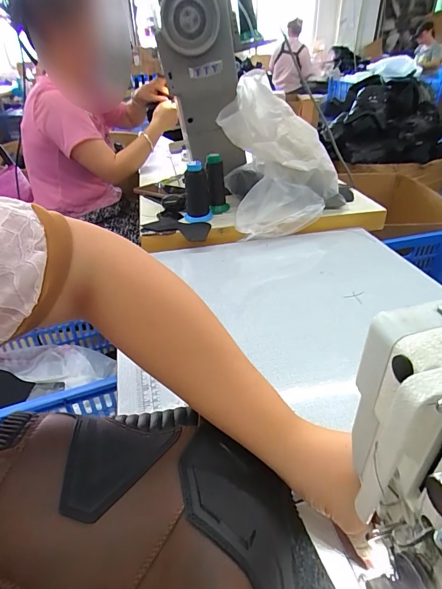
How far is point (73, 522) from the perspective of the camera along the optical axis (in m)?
0.232

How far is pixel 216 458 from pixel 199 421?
34 mm

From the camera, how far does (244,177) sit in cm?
82.8

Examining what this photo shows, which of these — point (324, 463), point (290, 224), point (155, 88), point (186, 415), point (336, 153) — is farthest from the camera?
point (336, 153)

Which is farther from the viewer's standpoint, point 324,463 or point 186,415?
point 186,415

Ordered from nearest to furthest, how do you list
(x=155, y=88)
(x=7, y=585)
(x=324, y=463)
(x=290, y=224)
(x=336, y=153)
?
(x=7, y=585), (x=324, y=463), (x=290, y=224), (x=155, y=88), (x=336, y=153)

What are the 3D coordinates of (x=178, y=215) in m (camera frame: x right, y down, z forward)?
(-0.094, -0.175, 0.791)

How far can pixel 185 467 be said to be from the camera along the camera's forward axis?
0.258 metres

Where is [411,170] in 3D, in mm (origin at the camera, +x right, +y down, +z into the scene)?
(922, -602, 1724)

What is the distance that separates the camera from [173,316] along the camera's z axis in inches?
10.34

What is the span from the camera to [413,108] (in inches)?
70.06

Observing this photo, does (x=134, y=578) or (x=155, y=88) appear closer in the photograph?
(x=134, y=578)

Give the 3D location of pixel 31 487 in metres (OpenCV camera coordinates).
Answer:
(-0.129, 0.132, 0.242)

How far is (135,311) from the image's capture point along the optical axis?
0.265 meters

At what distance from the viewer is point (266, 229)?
2.361 ft

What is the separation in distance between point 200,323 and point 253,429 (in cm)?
9.2

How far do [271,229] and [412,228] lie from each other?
2.349ft

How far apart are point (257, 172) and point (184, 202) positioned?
0.180 meters

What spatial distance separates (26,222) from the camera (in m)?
0.229

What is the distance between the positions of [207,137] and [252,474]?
0.731 m

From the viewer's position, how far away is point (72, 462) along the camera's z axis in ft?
0.842

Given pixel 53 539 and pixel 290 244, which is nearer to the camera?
pixel 53 539

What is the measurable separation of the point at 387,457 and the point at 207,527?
13.8 cm
